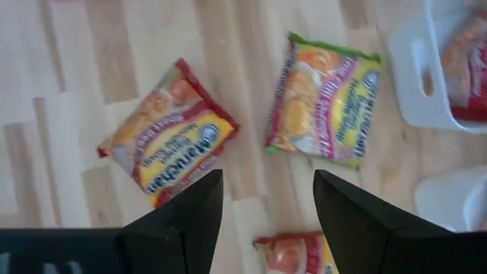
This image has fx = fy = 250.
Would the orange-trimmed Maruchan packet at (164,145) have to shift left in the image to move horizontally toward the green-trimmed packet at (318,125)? no
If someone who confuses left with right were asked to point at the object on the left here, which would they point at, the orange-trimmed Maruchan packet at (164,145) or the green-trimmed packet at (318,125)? the green-trimmed packet
